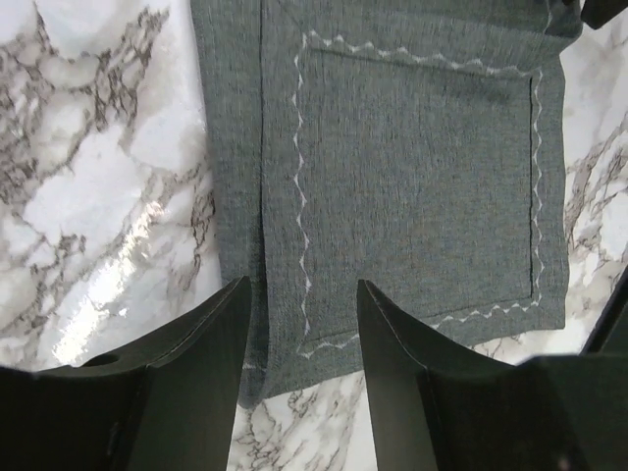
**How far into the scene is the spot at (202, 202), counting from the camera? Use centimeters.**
20.9 centimeters

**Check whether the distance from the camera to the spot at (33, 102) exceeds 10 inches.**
Nope

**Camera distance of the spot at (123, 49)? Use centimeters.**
19.0 centimeters

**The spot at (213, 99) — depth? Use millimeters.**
194 millimeters

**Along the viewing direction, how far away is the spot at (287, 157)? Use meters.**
0.215 meters

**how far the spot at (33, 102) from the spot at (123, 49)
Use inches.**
1.9 inches

